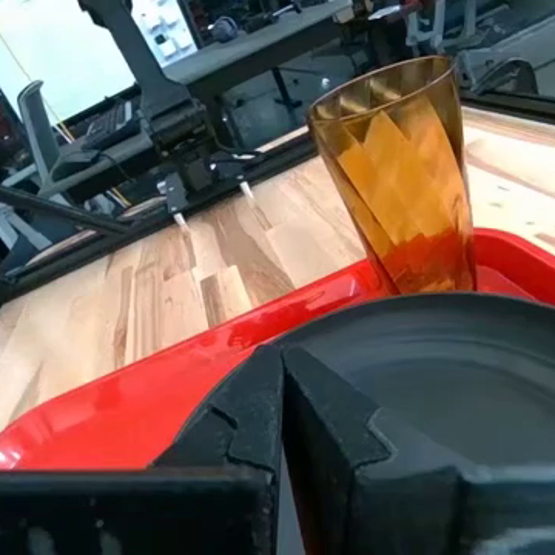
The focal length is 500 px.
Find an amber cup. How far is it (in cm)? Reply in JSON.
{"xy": [396, 178], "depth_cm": 29.7}
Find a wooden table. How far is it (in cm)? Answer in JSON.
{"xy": [198, 269], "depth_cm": 58.5}
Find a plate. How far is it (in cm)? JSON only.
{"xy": [535, 378], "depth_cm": 26.9}
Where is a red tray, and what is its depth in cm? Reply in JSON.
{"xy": [182, 378], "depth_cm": 41.2}
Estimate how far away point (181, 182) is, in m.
0.80
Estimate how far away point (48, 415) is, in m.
0.42
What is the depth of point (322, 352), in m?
0.34
